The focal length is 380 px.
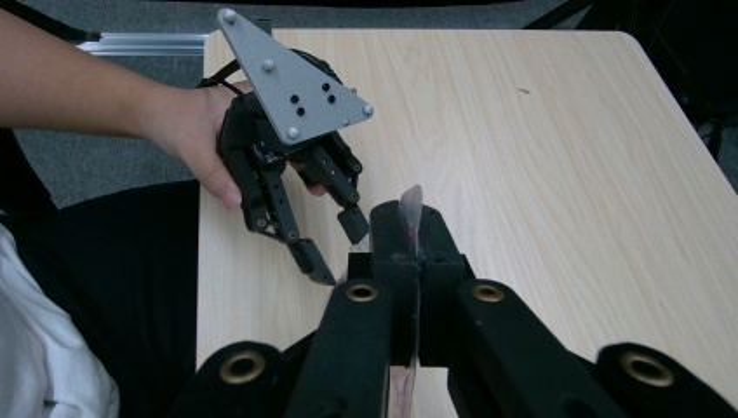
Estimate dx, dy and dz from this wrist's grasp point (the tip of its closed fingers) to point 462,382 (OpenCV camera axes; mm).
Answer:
(10, 27, -39)

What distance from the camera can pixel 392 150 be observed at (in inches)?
15.93

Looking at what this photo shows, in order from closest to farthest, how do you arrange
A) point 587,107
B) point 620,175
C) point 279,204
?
point 279,204, point 620,175, point 587,107

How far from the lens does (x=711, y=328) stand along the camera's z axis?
36.4 cm

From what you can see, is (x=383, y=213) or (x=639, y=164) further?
(x=639, y=164)

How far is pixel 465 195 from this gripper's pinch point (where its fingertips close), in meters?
0.295

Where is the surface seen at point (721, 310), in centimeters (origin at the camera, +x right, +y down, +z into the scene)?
(35.1, 10.2, 37.4)

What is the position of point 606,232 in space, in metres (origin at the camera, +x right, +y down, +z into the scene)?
(0.251, 0.025, 0.395)

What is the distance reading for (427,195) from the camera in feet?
1.267

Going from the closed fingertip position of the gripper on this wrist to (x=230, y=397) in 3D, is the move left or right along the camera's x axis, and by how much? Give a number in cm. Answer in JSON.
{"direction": "left", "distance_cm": 2.7}

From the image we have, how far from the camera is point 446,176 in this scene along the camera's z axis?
399 mm

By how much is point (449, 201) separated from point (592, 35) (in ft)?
1.221

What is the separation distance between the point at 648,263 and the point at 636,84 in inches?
10.44

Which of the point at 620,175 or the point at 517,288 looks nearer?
the point at 517,288

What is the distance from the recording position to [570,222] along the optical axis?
39.5cm

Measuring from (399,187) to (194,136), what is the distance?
0.202 meters

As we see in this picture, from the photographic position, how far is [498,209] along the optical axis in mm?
390

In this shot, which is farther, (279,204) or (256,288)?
(256,288)

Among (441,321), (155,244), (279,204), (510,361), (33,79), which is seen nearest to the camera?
(510,361)

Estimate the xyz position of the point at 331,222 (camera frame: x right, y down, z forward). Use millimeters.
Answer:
(-35, 13, 359)

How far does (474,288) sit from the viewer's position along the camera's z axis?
73 mm

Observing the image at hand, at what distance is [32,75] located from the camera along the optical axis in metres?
0.270

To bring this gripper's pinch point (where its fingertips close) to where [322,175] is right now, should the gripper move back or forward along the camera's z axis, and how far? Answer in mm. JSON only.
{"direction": "forward", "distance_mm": 161}

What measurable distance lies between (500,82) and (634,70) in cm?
21.1

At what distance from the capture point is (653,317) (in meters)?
0.360

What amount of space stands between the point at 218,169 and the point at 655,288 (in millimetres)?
418

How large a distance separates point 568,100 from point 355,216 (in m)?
0.356
